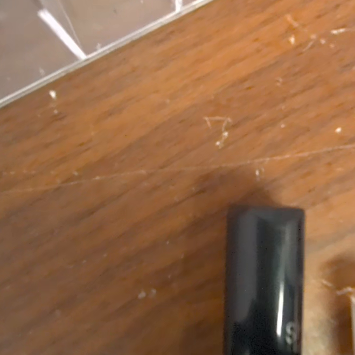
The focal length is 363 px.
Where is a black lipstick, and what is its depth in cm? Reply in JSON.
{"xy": [265, 301], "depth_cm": 8.8}
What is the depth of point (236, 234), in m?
0.092
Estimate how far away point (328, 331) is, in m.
0.107
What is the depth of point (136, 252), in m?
0.103
